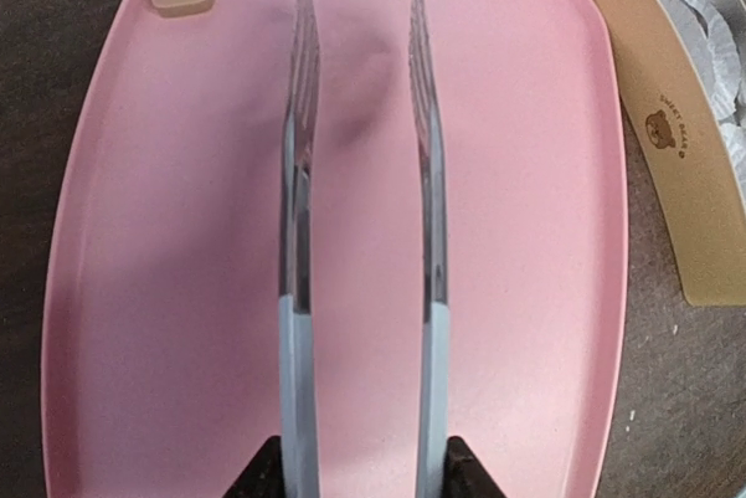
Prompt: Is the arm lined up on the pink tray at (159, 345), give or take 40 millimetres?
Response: No

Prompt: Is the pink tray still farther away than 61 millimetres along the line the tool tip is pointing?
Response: No

